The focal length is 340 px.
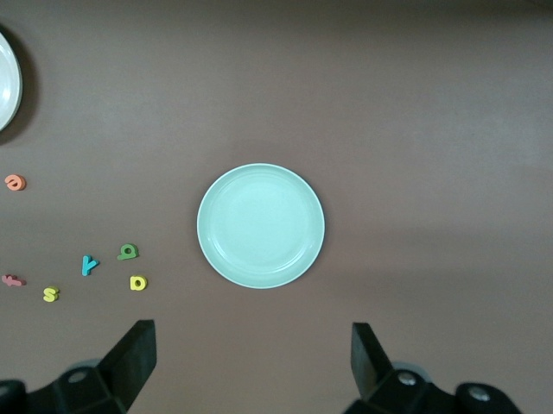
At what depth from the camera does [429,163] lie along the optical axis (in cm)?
52.5

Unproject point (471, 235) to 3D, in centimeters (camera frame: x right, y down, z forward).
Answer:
(31.3, 4.5, 53.9)

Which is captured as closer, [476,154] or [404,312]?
[476,154]

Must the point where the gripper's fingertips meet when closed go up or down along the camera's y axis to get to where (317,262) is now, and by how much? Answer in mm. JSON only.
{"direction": "down", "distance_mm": 30}

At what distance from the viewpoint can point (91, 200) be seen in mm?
545

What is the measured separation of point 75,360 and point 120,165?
0.359 metres

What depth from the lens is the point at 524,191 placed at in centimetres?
52.8

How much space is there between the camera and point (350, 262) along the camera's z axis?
21.64 inches

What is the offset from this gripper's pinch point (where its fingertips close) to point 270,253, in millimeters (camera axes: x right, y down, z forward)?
(-2, 13, 381)

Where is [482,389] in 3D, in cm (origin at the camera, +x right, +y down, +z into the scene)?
(5.9, 5.3, 9.6)

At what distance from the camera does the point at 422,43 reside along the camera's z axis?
50.0 cm

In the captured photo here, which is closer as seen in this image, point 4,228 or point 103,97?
point 103,97

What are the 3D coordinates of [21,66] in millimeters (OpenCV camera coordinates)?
(-402, -221, 517)

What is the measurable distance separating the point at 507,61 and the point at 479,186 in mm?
192

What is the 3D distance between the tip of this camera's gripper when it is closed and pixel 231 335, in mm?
445

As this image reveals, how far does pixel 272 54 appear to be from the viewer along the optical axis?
0.507 meters

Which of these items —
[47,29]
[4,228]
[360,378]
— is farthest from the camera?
[4,228]

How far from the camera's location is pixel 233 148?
1.733ft

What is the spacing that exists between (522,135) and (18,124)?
31.34 inches

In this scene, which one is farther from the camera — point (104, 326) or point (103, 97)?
point (104, 326)

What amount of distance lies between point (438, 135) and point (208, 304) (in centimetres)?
46.3

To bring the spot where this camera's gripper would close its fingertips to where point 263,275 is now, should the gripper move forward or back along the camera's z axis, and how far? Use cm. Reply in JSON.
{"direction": "forward", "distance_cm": 38.3}

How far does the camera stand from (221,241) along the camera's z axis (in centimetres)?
54.2

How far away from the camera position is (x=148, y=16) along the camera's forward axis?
503mm

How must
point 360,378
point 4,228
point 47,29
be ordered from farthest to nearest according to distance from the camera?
point 4,228, point 47,29, point 360,378

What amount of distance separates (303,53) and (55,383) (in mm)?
508

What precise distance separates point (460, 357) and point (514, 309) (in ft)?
0.396
